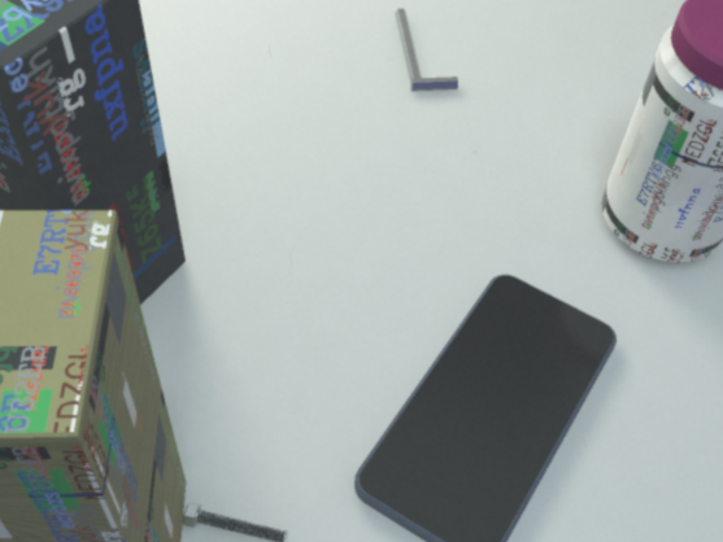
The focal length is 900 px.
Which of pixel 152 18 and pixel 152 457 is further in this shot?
pixel 152 18

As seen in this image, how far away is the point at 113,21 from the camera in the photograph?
0.341m

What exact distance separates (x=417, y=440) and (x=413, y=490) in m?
0.025

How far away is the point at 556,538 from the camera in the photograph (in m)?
0.396

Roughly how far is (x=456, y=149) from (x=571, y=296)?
119 millimetres

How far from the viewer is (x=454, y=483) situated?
0.401 meters

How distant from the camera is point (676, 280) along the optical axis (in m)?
0.486

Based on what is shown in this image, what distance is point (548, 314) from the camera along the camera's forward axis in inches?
18.05

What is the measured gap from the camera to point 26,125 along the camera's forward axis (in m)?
0.329

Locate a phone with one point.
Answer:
(486,420)

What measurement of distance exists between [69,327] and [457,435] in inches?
8.90

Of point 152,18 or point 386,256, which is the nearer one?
point 386,256

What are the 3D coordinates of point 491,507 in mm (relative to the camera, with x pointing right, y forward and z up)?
(57, 395, -103)

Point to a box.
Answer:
[20,83]

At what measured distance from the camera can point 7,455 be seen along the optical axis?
0.729 feet

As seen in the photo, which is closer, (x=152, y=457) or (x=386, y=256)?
(x=152, y=457)

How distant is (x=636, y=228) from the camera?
0.479 metres

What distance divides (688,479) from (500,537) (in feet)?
0.321

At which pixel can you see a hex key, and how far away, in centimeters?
(413, 60), 57.6 centimeters

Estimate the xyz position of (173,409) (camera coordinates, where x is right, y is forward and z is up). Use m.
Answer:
(-0.088, 0.427, -0.065)

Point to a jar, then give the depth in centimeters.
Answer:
[709,121], 40.8 centimeters
